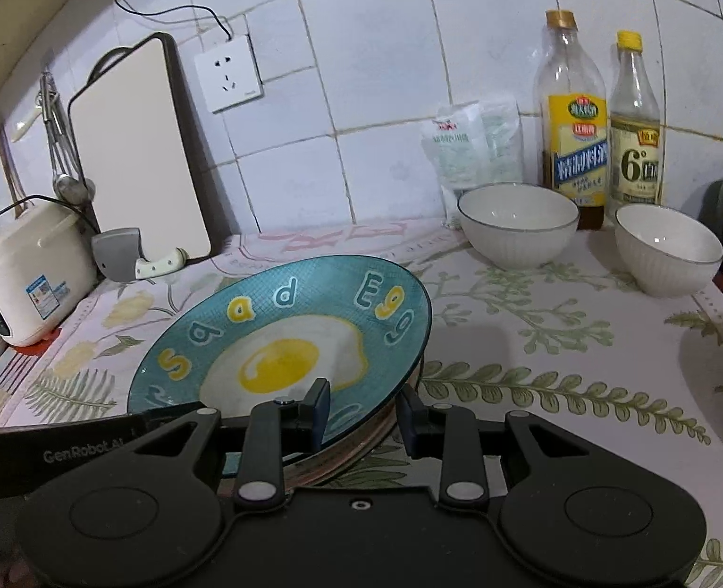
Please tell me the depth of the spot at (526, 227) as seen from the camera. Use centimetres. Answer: ~33.4 centimetres
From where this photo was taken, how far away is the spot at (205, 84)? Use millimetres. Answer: ~388 millimetres
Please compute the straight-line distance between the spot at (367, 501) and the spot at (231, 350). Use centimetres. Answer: ~19.9 centimetres
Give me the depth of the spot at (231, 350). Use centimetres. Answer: ~23.3 centimetres
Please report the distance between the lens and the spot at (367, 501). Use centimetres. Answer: ~5.7 centimetres
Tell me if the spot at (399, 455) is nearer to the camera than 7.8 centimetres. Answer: no
